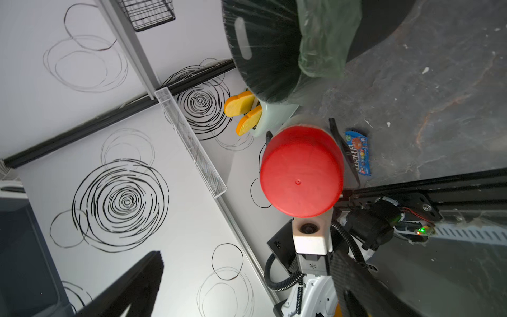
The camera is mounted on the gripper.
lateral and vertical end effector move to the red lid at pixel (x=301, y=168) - 0.038 m right, 0.024 m up
